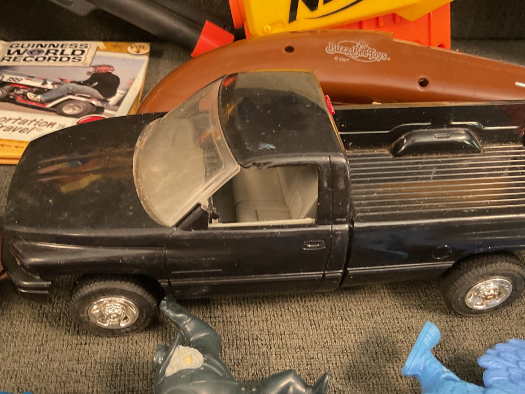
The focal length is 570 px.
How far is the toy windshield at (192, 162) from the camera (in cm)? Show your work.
Opposite edges: (222, 79), (161, 224)
Actual size ~ 5.7 cm
Apparent size = sqrt((222 - 161)**2 + (224 - 79)**2) = 157 px
Distance from the camera = focal length * actual size / apparent size = 570 * 5.7 / 157 = 20.7 cm
